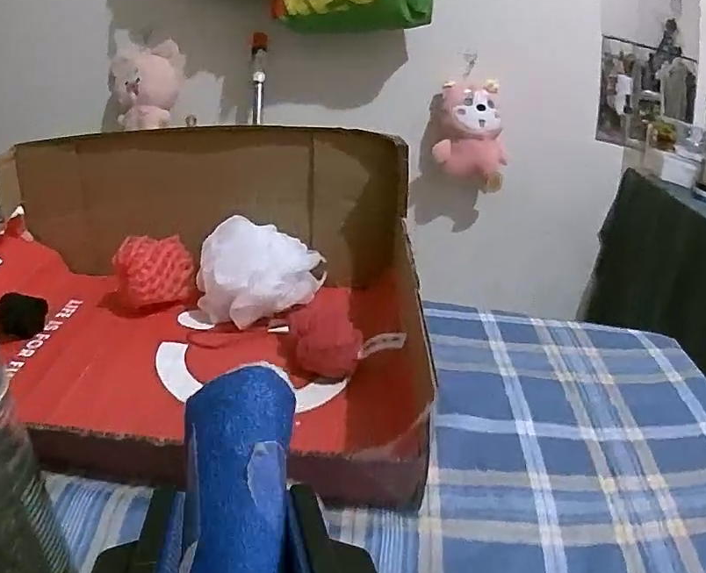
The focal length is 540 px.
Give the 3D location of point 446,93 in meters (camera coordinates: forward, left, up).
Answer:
(1.174, -0.227, 0.439)

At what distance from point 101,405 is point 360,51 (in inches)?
43.34

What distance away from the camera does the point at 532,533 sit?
0.801ft

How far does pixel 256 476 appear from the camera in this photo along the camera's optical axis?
108 millimetres

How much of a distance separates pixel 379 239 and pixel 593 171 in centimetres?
103.3

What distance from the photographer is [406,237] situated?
0.39 meters

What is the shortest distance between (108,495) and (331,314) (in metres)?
0.19

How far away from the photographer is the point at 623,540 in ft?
0.79

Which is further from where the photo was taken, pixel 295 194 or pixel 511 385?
pixel 295 194

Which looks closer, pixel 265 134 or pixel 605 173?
pixel 265 134

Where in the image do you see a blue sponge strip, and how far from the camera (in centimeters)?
(239, 472), 10.7 centimeters

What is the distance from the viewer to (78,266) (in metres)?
0.47

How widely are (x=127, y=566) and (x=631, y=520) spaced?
27.6 centimetres

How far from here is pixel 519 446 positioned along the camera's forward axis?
1.006ft

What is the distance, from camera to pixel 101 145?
17.04 inches

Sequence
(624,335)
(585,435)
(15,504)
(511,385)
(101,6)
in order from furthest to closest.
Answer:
(101,6) → (624,335) → (511,385) → (585,435) → (15,504)

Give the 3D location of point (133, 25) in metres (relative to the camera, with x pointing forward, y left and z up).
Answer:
(1.158, 0.498, 0.671)

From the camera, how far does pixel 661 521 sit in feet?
0.82
